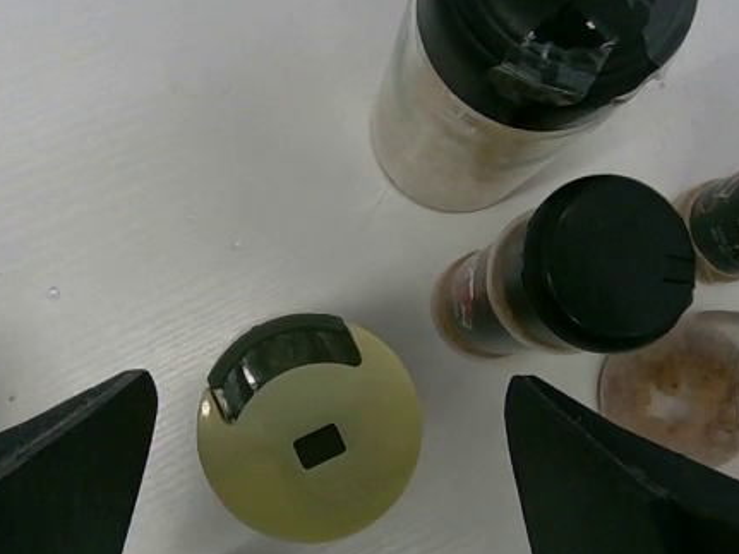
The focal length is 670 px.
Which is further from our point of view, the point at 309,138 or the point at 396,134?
the point at 309,138

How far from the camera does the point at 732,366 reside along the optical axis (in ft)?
0.622

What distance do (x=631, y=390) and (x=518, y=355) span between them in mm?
42

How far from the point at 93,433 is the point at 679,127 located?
0.811 ft

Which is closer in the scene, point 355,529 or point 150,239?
point 355,529

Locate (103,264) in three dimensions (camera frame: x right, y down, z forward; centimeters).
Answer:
(-9.4, -0.4, 23.4)

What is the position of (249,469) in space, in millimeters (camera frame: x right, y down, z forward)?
(-24, 38, 129)

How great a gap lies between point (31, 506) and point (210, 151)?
0.561ft

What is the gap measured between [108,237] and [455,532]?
0.531 feet

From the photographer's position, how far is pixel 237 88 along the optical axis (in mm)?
250

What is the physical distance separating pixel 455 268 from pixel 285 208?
0.213ft

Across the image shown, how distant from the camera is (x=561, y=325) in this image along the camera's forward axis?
0.146 metres

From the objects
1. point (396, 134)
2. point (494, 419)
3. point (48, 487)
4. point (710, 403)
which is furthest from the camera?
point (494, 419)

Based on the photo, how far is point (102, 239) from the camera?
0.771 ft

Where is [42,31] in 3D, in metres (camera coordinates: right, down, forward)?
(-0.119, -0.089, 0.243)

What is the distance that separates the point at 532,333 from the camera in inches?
6.50

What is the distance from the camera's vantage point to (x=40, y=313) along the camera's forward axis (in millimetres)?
229

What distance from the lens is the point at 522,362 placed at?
24.9 cm

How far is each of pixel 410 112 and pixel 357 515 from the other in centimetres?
11.8

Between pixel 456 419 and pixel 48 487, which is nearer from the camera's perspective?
pixel 48 487

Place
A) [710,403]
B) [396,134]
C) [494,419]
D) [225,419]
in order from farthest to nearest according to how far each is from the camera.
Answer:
[494,419] > [396,134] > [710,403] > [225,419]

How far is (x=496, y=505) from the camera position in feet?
0.785

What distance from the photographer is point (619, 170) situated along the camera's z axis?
264 millimetres
